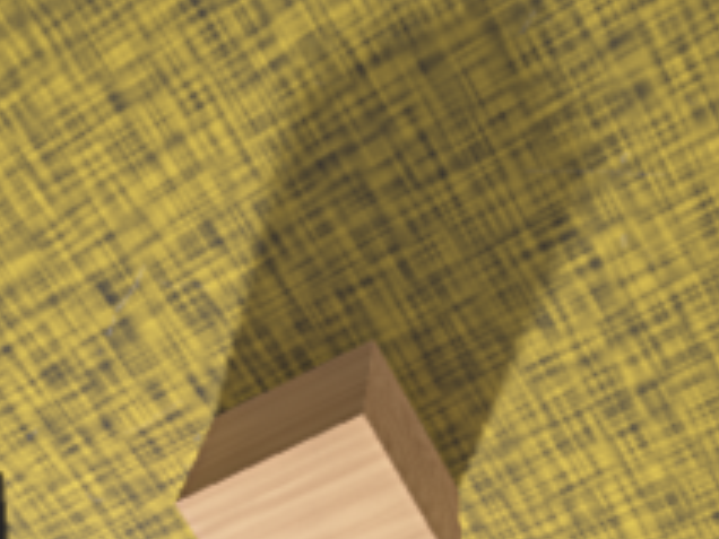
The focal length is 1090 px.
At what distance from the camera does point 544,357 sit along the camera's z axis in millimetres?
260

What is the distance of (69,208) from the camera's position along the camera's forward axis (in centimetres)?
25.6

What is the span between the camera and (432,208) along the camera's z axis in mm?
252

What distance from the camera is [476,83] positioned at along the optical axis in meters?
0.24

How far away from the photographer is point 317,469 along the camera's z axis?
0.727ft

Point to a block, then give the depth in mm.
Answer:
(327,506), 224 mm
